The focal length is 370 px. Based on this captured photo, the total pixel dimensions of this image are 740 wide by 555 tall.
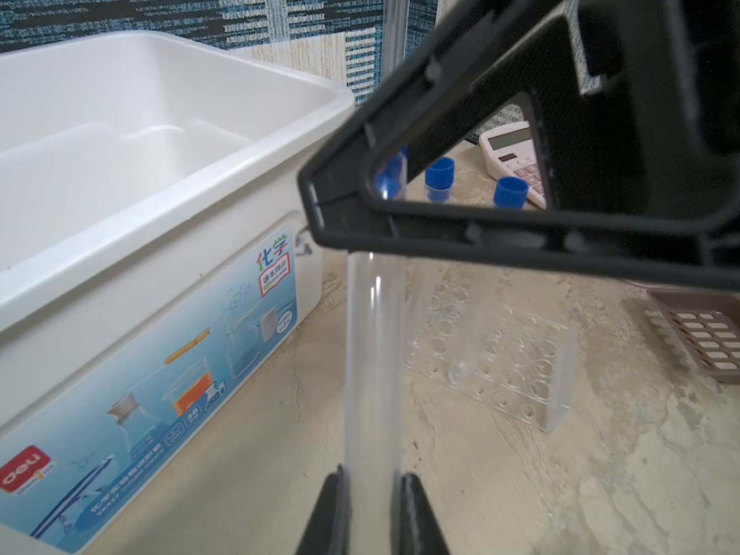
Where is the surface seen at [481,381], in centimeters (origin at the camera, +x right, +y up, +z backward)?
(9.0, -7.9, -29.4)

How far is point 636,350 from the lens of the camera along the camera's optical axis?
324mm

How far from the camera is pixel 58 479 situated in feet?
0.540

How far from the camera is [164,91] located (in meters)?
0.330

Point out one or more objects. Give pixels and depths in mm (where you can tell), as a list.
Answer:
- bin (40, 367): 136 mm
- clear tube (374, 367)
- clear rack (496, 355)

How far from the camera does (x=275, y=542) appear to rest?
21.4cm

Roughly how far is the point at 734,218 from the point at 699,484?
0.989 ft

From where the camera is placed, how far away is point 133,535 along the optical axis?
0.699ft

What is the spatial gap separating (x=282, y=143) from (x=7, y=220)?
242 millimetres

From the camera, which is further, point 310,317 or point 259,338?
point 310,317

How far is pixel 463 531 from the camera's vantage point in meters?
0.221

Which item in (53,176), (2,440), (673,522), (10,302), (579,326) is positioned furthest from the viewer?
(579,326)

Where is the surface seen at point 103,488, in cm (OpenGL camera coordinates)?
(-13.8, -10.3, -19.1)

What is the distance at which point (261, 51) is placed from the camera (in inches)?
22.52

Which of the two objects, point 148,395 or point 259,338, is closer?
point 148,395

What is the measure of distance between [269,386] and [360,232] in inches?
9.57

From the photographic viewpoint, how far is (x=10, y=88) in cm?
26.0

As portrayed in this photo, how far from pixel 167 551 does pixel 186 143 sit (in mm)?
305
